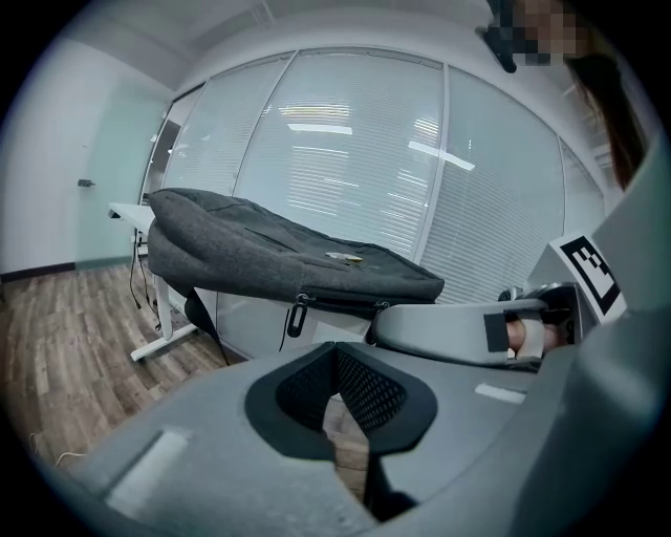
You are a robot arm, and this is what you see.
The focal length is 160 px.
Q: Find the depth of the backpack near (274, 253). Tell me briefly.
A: The distance from the camera to the backpack near (274, 253) is 11.6 cm.
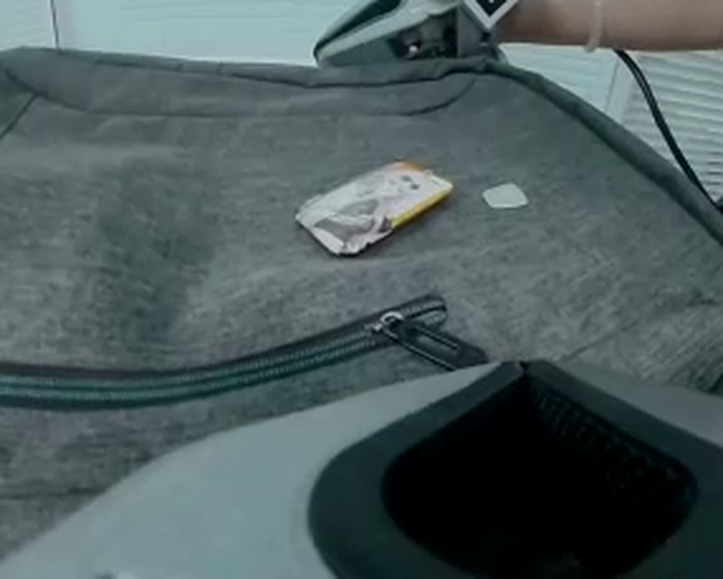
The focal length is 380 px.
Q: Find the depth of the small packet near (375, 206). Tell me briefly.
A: The distance from the camera to the small packet near (375, 206) is 17.4 cm.
